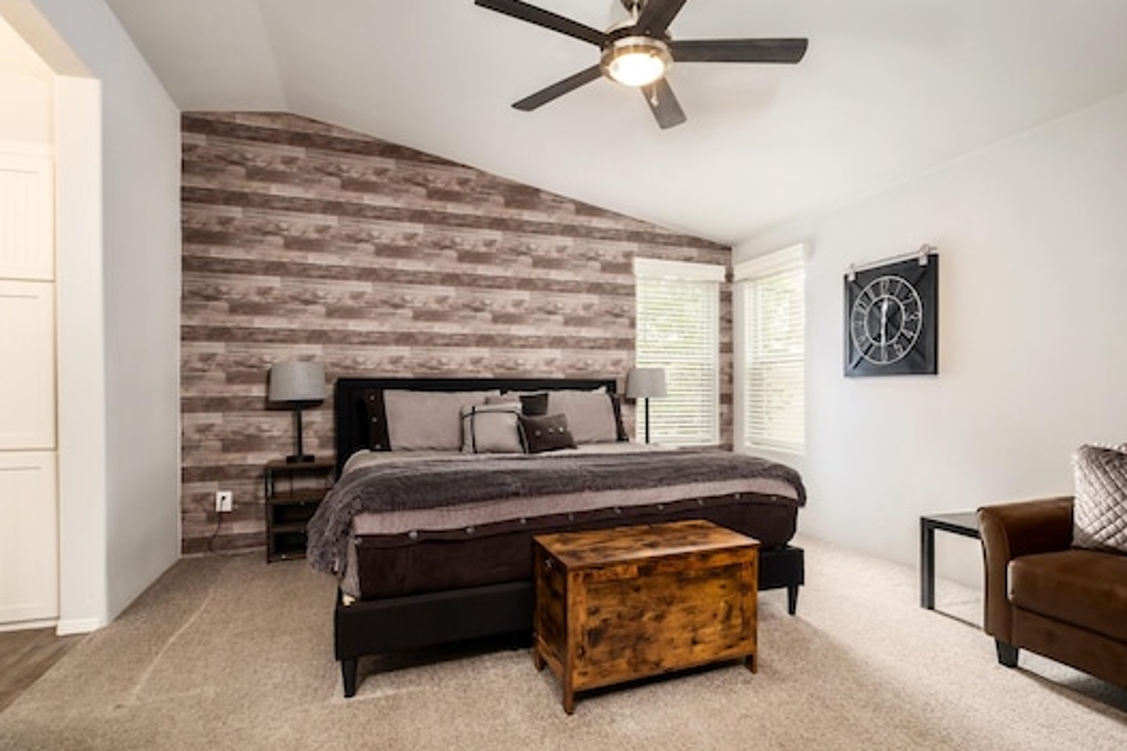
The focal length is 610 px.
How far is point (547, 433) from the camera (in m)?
4.031
